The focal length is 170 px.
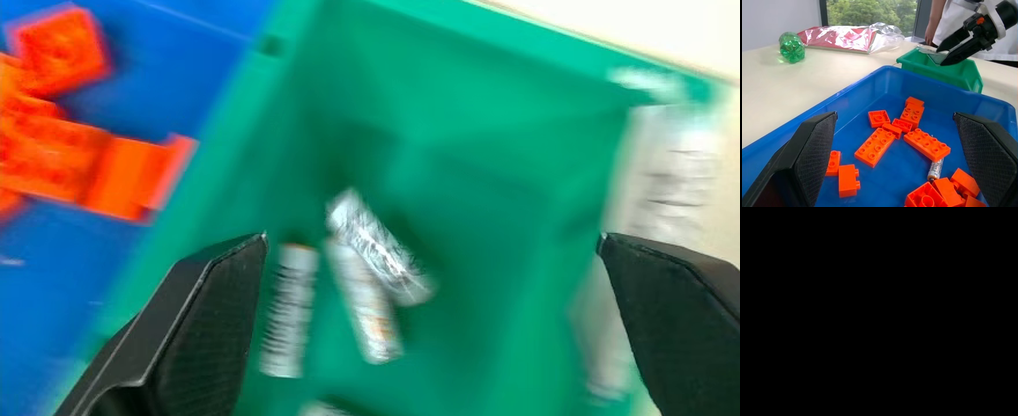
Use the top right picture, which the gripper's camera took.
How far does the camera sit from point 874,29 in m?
0.643

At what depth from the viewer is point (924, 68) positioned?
1.014ft

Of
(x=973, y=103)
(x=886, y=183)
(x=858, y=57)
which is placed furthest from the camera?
(x=858, y=57)

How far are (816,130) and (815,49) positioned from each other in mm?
553

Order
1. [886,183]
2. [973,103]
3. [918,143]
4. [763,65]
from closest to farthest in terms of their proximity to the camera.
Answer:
[886,183] < [918,143] < [973,103] < [763,65]

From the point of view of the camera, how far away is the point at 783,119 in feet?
0.892

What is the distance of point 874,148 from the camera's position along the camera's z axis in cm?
22.2

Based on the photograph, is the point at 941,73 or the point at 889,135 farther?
the point at 941,73

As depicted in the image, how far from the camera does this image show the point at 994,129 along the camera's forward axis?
7.1 centimetres

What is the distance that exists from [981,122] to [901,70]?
261 mm

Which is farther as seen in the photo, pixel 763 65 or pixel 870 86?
pixel 763 65

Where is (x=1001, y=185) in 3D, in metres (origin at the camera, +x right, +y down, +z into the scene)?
(0.046, 0.030, 0.062)

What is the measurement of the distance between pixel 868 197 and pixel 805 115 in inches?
4.58

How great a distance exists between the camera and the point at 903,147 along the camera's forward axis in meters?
0.239

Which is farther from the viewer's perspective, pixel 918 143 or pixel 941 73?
pixel 941 73

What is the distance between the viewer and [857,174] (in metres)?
0.192

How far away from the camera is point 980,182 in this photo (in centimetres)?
7.4

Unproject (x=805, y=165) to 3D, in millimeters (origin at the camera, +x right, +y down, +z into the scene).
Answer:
(-27, 22, 62)

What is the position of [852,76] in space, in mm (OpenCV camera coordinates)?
(-62, -71, 414)

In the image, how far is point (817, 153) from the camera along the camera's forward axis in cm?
7.2

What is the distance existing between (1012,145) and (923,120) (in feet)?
0.764

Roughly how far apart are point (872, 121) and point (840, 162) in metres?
0.081
